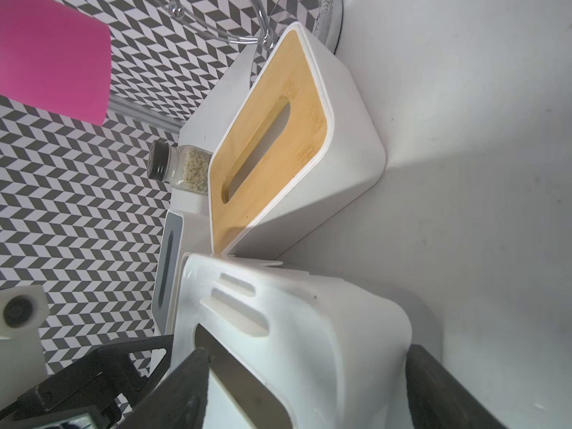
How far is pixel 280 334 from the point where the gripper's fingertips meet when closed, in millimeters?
13

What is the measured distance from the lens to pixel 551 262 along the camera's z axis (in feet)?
0.34

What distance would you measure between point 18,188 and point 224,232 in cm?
61.6

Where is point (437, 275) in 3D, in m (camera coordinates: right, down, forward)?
(0.088, 0.033, 0.138)

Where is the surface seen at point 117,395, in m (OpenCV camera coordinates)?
(-0.161, 0.161, 0.226)

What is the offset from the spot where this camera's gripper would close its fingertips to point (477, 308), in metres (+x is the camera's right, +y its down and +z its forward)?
(0.093, -0.008, 0.029)

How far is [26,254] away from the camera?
0.54 metres

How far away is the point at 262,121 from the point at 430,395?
188mm

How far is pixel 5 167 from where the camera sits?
1.718ft

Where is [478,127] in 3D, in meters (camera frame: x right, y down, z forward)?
(0.107, -0.045, 0.134)

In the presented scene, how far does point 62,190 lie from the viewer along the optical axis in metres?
0.58

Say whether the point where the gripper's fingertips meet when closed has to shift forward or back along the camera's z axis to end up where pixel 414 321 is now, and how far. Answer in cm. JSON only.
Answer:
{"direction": "forward", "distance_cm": 5.1}

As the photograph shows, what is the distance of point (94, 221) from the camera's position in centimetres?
61.3

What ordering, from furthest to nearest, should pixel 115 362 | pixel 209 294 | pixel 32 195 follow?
pixel 32 195, pixel 115 362, pixel 209 294

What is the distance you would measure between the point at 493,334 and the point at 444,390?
2.98 inches

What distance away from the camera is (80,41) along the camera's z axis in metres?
0.20

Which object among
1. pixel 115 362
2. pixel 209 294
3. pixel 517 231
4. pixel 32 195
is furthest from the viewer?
pixel 32 195

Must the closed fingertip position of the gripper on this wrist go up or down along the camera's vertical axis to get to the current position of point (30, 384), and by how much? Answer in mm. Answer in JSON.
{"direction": "down", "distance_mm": 68}

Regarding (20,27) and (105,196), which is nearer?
(20,27)

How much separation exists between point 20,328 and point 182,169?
0.591 feet

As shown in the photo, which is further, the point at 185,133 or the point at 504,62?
the point at 185,133

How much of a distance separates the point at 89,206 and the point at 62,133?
0.17 m

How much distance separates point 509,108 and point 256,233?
17.1 cm

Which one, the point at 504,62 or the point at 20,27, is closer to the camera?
the point at 504,62

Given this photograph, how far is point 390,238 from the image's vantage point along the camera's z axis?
0.16 metres

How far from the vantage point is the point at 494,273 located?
119 millimetres

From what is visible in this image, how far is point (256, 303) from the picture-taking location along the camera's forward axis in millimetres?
112
